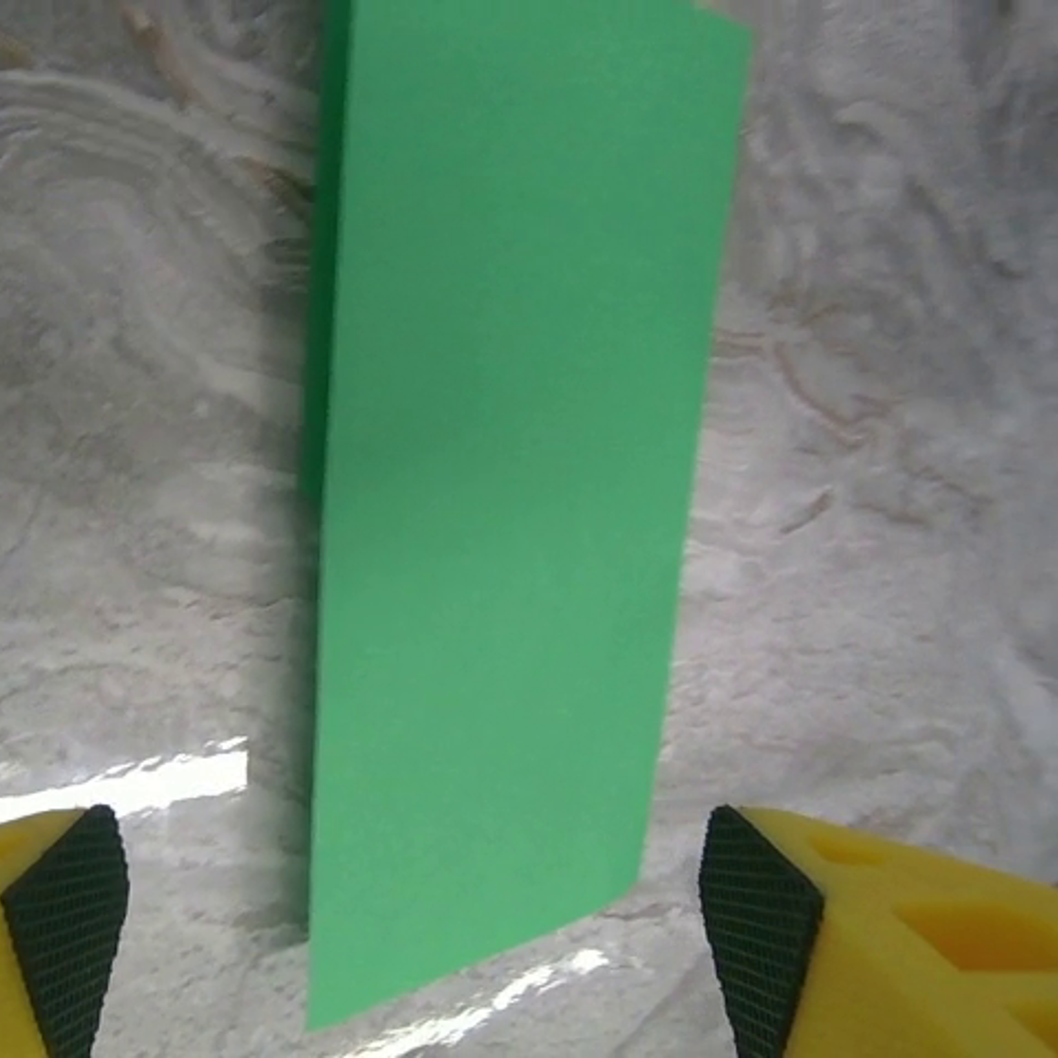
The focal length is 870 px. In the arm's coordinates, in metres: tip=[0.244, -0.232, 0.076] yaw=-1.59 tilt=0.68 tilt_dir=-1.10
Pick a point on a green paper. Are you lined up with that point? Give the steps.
Green paper: at (538, 148)
Spot straight below the gripper: (190, 694)
Error right in the picture ≈ 0.061 m
Error up in the picture ≈ 0.093 m
Picture right, in the arm's axes = (cos(yaw), sin(yaw)) = (cos(-1.59), sin(-1.59)) = (-0.019, -1.000)
Picture up, in the arm's axes = (-sin(yaw), cos(yaw)) = (1.000, -0.019)
Move = error right · picture right + error up · picture up = 0.061 · (-0.019, -1.000) + 0.093 · (1.000, -0.019) = (0.092, -0.063) m
Goal = tip + move = (0.244, -0.232) + (0.092, -0.063) = (0.336, -0.295) m
Length of the move = √(0.092² + (-0.063)²) = 0.112 m
Lined up (within 0.02 m)? 0.112 ≥ 0.02, so no
